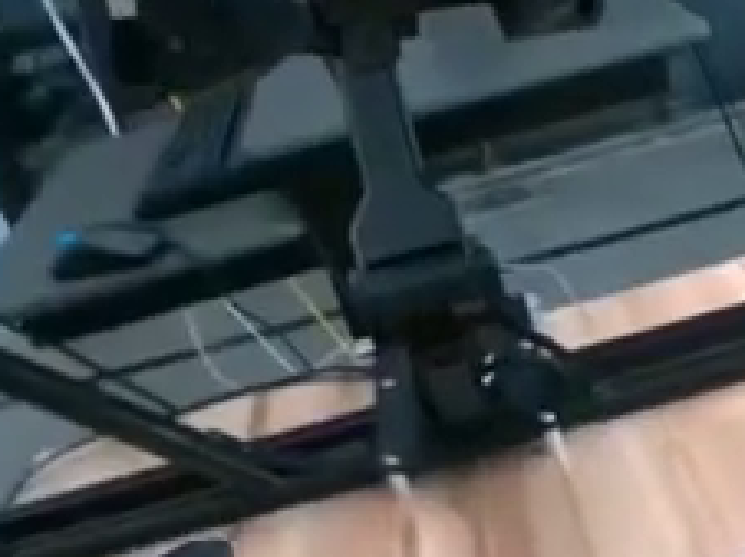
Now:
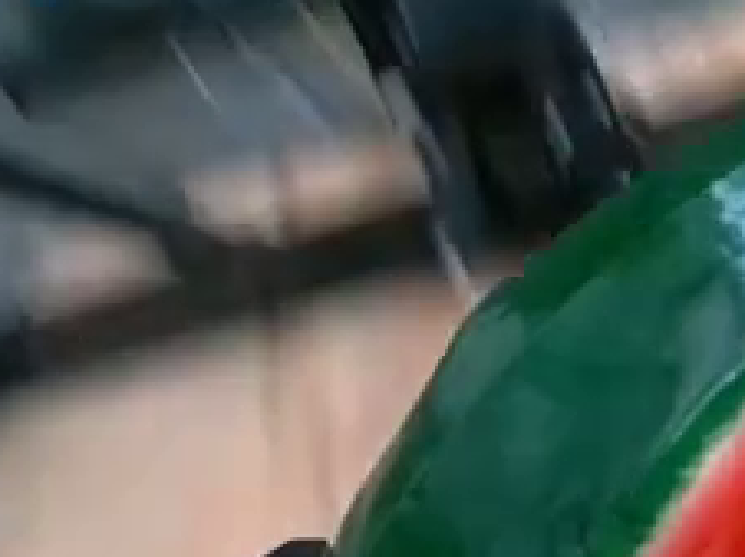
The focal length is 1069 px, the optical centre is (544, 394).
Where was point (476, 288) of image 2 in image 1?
[418, 499]
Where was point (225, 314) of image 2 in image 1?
[197, 529]
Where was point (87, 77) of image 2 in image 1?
[102, 334]
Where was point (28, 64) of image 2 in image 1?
[52, 321]
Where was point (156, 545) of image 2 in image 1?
out of view
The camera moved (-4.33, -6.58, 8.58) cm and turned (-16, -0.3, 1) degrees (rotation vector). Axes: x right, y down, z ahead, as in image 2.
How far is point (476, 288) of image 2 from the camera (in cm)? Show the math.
Same point in image 1: (418, 499)
Lens distortion: small
Without the rotation = (418, 499) rotated by (16, 0.3, -1) degrees = (422, 200)
Disparity in y = 200 - 288 = -88 px
Pixels from centre = 200 - 394 = -194 px
Depth = (focal length · move down - pixels from centre · move ahead) / disparity = (1069 · (-6.58) - (-194) · 8.58) / (-88) = (-7034.02 - (-1664.52)) / (-88) = -5369.5 / (-88) = 61.0 cm
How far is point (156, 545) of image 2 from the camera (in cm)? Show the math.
Same point in image 1: out of view, so can't triangulate
Depth by eye ≈ 53.3 cm
